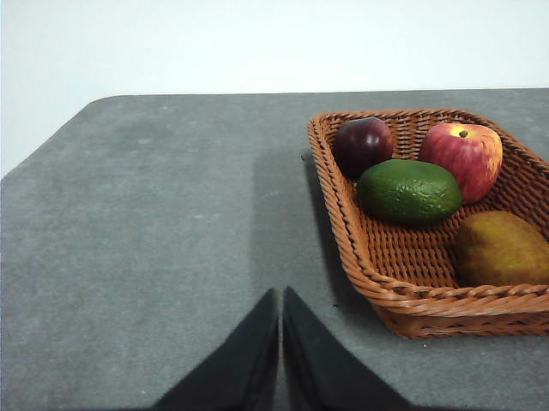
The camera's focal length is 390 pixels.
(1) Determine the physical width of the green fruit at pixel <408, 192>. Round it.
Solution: about 5 cm
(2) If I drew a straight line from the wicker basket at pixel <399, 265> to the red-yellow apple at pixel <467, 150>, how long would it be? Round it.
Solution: about 12 cm
